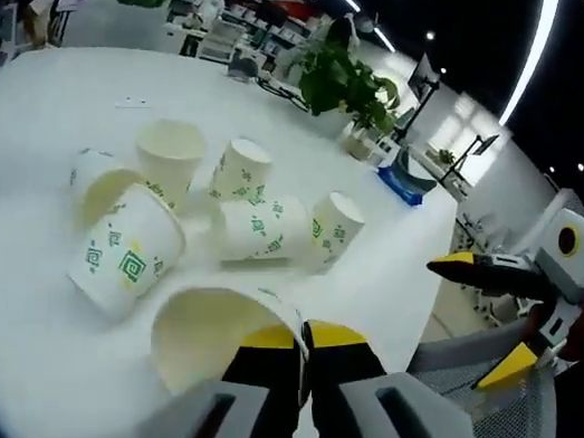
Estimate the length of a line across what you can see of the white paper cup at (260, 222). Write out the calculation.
Physical size ≈ 5.7 cm
Edges: (259, 199), (262, 258)
Size in the image = √((262 - 259)² + (258 - 199)²) = 59 px
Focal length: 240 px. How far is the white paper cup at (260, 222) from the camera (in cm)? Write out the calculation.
Distance = focal length · physical size / size in the image = 240 · 5.7 / 59 = 23.2 cm
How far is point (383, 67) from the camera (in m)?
4.743
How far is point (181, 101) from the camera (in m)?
0.444
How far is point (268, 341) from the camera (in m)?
0.087
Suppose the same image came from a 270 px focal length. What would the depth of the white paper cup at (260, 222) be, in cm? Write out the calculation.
Distance = focal length · physical size / size in the image = 270 · 5.7 / 59 = 26.1 cm
